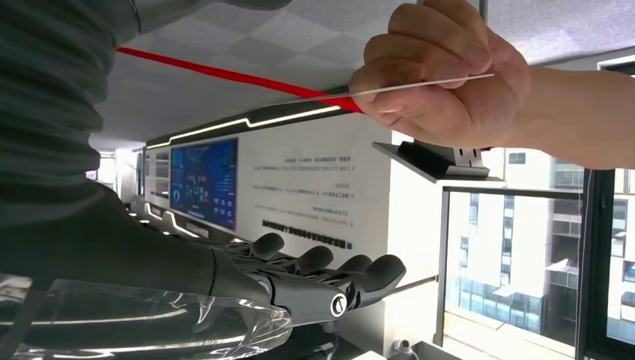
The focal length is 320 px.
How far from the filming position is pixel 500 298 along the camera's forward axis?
357.2 cm

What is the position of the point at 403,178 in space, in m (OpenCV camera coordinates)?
(0.919, -0.064, 3.435)

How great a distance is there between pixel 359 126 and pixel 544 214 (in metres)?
2.105

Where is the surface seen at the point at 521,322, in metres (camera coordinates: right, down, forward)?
(2.188, 1.475, 3.413)

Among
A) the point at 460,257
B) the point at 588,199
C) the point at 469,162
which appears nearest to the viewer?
the point at 469,162

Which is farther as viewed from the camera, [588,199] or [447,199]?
[447,199]

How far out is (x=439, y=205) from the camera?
3977 millimetres

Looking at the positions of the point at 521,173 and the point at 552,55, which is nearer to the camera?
the point at 552,55

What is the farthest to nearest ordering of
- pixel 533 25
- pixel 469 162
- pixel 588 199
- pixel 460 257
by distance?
pixel 460 257 > pixel 588 199 > pixel 533 25 > pixel 469 162

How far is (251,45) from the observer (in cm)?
259.4

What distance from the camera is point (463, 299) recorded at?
12.656 feet

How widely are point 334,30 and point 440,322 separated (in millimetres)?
3577

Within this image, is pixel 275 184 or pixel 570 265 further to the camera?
pixel 275 184

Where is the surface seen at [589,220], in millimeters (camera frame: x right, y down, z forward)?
(2470, 326, 2888)

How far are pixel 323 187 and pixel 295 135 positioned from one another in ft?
2.971

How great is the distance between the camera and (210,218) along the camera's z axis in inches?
245.17

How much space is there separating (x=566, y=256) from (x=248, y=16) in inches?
140.55

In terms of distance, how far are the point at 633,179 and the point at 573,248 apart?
0.779m

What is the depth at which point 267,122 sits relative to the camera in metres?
4.881

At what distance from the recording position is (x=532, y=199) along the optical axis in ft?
10.951

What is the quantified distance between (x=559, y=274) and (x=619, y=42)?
210.8 centimetres

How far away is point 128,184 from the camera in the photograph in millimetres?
8179

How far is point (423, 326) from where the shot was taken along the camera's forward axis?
3.742m
